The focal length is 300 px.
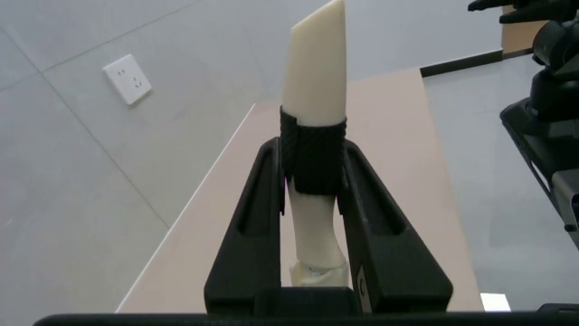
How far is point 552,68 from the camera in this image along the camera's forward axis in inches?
18.58

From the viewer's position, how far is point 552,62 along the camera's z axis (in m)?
0.464

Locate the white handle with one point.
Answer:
[315, 72]

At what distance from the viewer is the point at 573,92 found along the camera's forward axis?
0.477m
